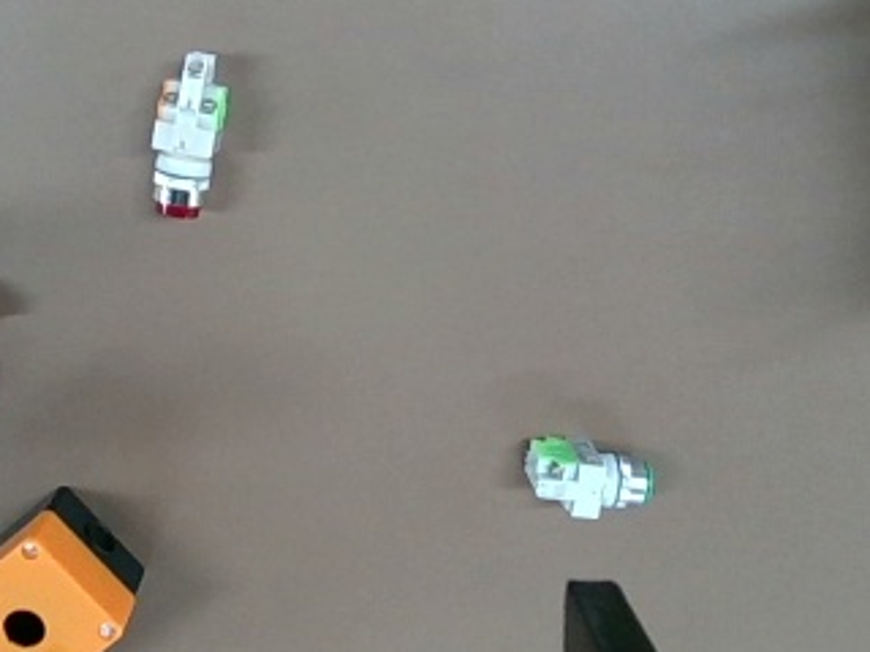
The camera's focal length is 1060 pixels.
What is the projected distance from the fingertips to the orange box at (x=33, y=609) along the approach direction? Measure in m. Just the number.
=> 0.350
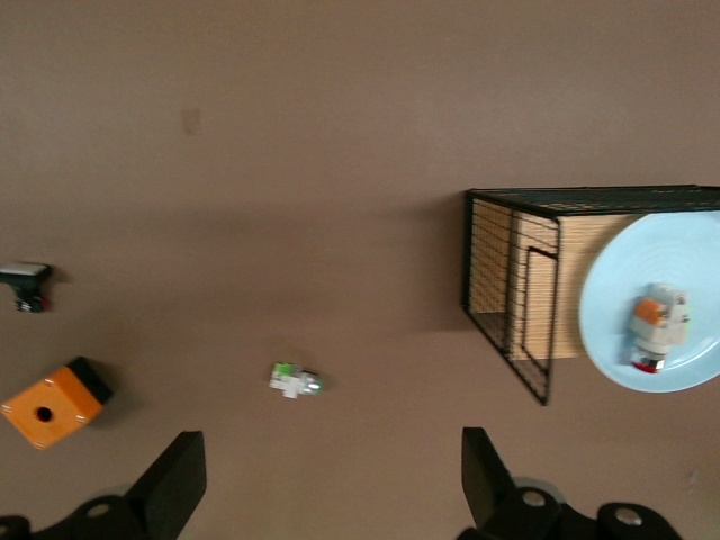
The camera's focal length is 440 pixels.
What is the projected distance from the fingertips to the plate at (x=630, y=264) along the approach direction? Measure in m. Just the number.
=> 0.241
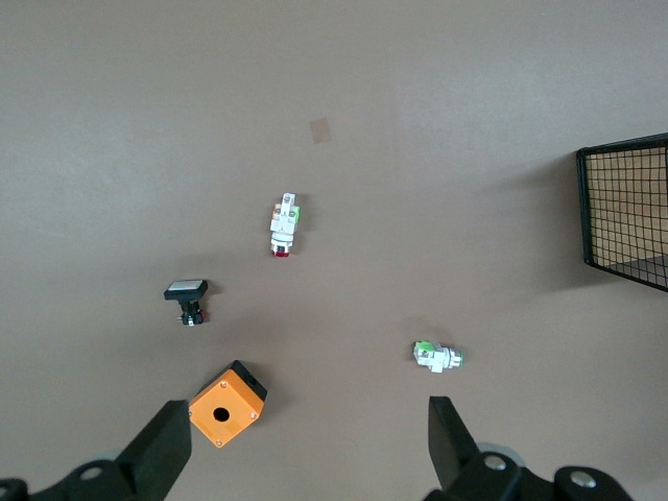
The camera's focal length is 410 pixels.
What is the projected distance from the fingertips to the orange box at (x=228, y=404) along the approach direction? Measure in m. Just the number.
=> 0.349
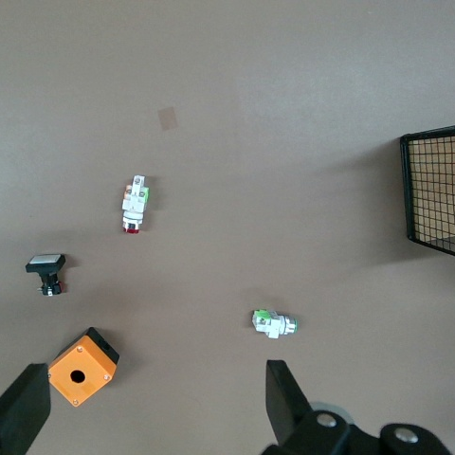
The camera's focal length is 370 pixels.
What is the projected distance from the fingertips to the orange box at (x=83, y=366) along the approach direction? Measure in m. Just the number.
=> 0.349
